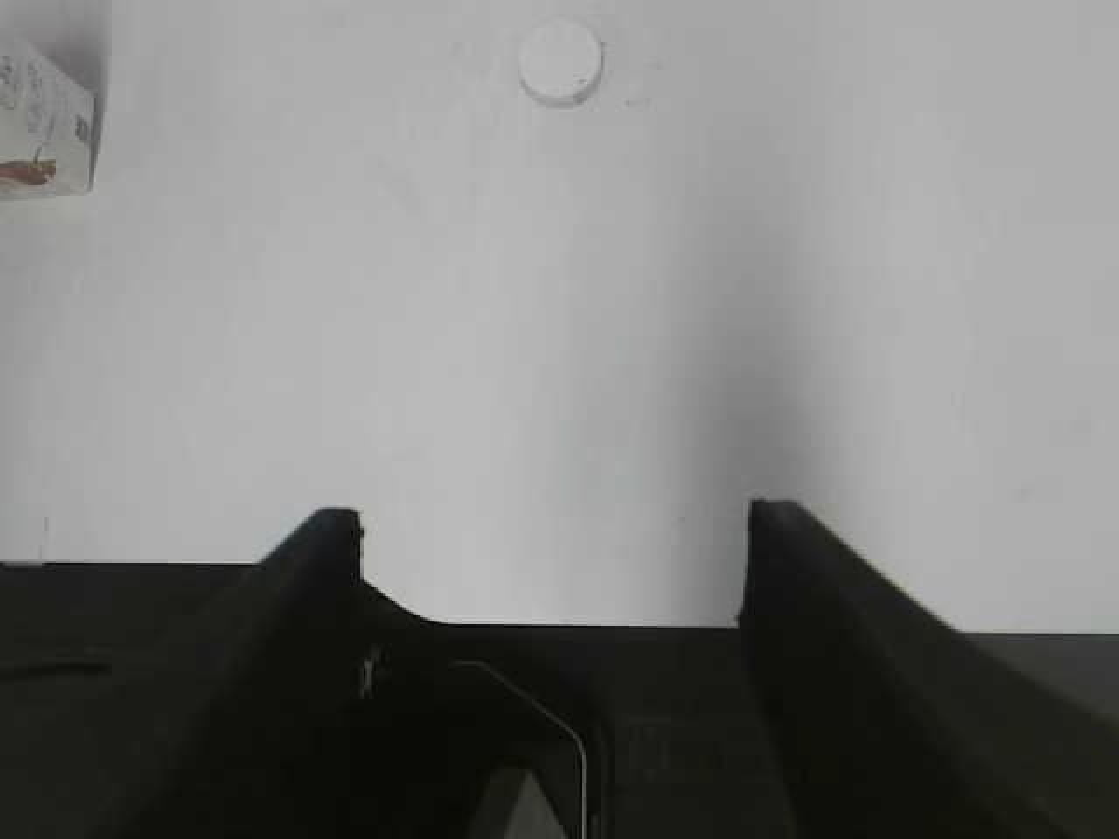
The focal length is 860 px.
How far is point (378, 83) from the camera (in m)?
0.41
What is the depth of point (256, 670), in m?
0.08
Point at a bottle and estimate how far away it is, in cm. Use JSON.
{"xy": [42, 124], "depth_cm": 37.5}
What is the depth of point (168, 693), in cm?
7.5
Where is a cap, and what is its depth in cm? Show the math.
Location: (562, 62)
Endpoints: (518, 62), (604, 62)
Apparent size = 604 − 518 = 86 px
Physical size ≈ 4.0 cm
Distance from the camera = focal length × physical size ÷ apparent size = 860 × 4.0 ÷ 86 = 40.0 cm
